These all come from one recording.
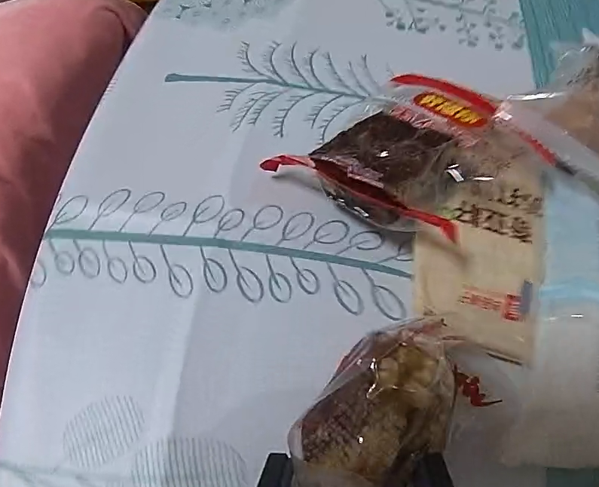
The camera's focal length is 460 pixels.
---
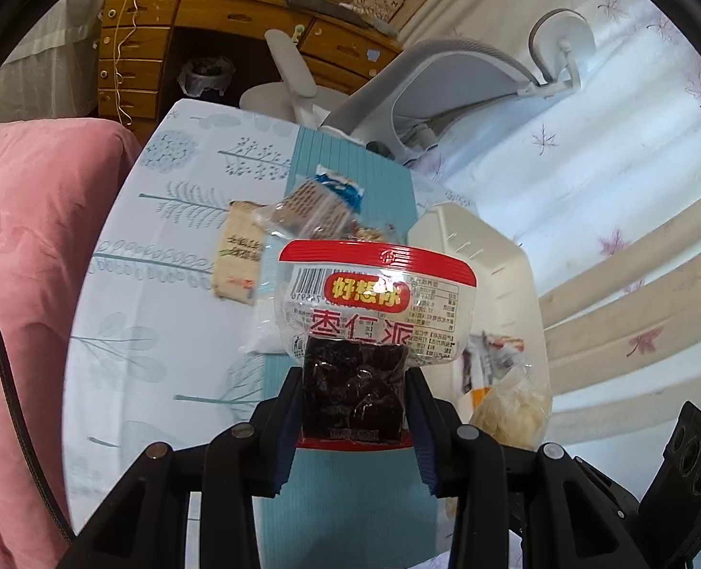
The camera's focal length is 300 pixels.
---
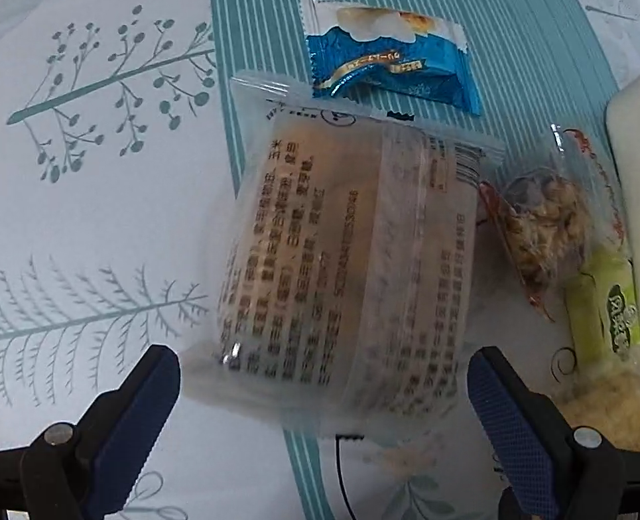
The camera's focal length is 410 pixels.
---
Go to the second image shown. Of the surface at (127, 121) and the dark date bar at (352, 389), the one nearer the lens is the dark date bar at (352, 389).
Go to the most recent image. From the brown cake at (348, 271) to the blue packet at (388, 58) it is 0.089 m.
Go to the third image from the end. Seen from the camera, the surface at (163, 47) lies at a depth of 0.216 m.
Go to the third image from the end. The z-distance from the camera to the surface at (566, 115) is 0.157 m.
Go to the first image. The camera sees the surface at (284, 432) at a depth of 0.141 m.
